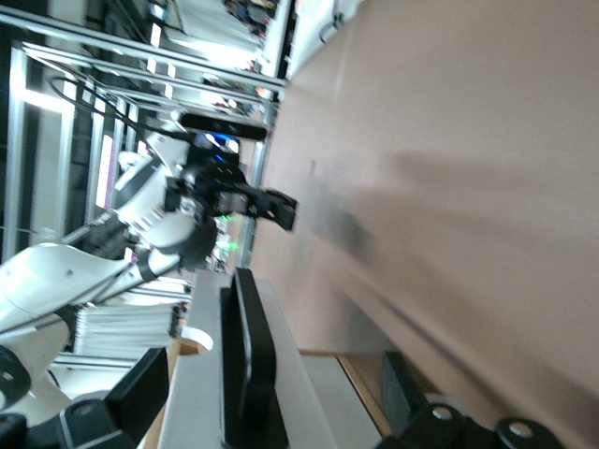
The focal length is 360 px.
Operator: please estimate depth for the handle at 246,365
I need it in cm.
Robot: 16.2 centimeters
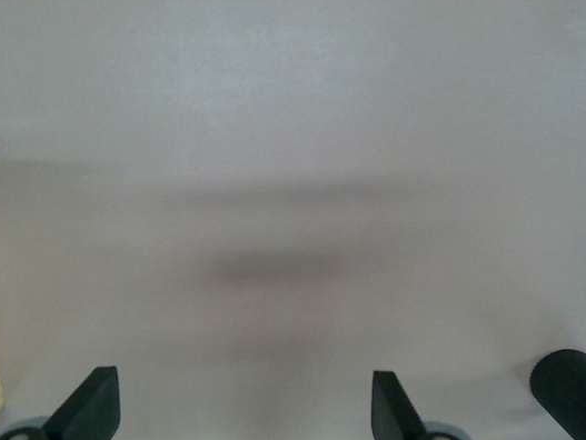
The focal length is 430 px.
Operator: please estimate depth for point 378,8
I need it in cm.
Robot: 48.3 centimeters
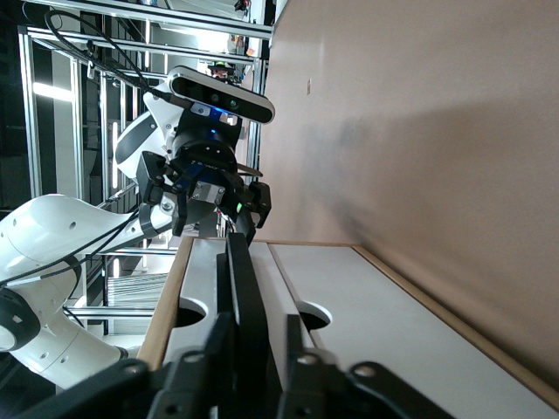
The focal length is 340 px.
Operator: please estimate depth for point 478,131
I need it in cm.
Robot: 23.3 centimeters
